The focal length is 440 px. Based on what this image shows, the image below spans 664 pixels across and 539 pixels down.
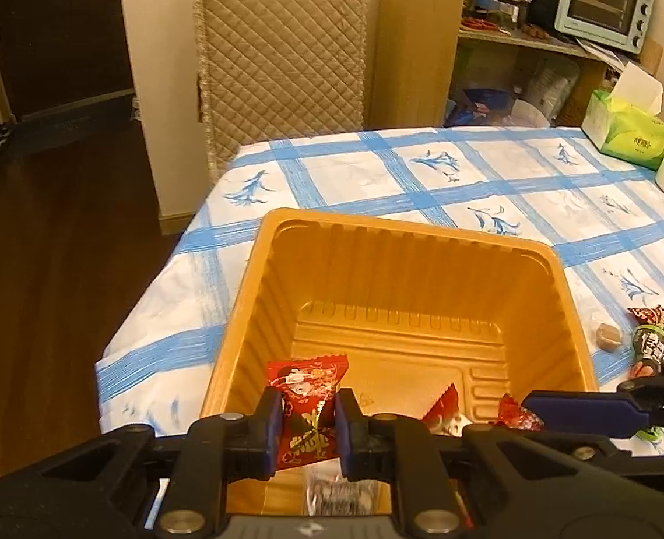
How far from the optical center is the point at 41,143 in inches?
78.05

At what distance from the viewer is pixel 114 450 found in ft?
0.27

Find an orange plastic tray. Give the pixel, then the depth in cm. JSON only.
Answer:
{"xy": [566, 307], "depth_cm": 24.9}

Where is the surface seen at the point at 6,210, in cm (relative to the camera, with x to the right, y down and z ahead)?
(-147.2, -29.3, 155.7)

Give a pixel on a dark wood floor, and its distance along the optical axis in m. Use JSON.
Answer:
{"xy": [18, 284], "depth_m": 1.257}

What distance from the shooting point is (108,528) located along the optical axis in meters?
0.05

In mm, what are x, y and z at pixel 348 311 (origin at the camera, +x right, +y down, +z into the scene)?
(12, 30, 316)

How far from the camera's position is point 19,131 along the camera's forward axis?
210.4 cm

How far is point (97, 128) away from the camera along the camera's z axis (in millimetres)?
2066

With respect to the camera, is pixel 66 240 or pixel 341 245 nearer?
pixel 341 245

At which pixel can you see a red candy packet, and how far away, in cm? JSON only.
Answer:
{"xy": [307, 389], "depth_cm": 15.2}

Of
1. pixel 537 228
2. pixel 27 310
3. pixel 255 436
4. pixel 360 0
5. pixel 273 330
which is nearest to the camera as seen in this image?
pixel 255 436

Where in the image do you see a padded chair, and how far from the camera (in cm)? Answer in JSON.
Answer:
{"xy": [281, 51], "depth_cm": 95.2}

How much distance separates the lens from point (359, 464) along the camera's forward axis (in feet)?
0.33

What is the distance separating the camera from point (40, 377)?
101.6 centimetres

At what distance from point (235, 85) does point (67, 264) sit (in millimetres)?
904

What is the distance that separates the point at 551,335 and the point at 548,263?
0.05 m

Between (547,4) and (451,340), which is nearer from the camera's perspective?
(451,340)

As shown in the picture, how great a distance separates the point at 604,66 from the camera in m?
1.00

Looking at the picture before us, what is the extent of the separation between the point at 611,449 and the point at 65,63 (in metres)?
2.99

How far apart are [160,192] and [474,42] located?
1.17m

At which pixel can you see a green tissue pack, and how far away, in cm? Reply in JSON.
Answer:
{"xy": [625, 130], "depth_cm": 53.3}
